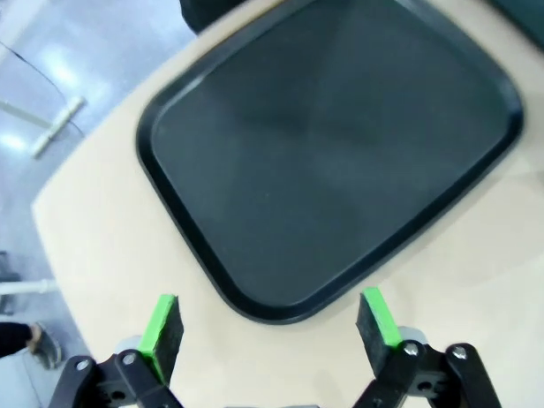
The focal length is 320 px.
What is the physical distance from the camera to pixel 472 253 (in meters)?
0.233

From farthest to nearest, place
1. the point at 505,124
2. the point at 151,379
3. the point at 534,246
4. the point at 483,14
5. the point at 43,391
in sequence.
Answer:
the point at 43,391 > the point at 483,14 > the point at 505,124 > the point at 534,246 > the point at 151,379

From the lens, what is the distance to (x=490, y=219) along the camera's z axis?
0.767ft

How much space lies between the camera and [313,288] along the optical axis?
0.842 feet

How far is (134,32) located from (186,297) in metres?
1.820

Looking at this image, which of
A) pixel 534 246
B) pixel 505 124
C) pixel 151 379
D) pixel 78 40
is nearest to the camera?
pixel 151 379

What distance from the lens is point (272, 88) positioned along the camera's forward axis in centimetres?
29.4

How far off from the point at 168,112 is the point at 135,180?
0.079 m

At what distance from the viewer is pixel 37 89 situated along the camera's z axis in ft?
5.595

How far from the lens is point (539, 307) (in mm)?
208

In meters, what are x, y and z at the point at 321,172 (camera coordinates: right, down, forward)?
(0.043, -0.027, 0.270)

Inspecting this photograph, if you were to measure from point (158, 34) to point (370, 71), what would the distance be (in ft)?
5.347

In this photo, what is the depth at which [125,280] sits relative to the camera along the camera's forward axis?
29.8 cm

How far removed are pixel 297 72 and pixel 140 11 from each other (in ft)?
6.048

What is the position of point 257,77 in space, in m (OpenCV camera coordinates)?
(-0.014, -0.125, 0.300)

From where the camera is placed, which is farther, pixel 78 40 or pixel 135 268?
pixel 78 40

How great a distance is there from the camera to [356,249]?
254 millimetres

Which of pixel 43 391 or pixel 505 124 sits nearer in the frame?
pixel 505 124

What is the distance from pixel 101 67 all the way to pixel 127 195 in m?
1.705

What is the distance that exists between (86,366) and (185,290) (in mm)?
206

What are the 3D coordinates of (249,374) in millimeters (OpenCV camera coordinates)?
(-20, 150, 256)

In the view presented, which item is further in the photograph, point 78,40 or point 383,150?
point 78,40

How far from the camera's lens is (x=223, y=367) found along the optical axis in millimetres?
262
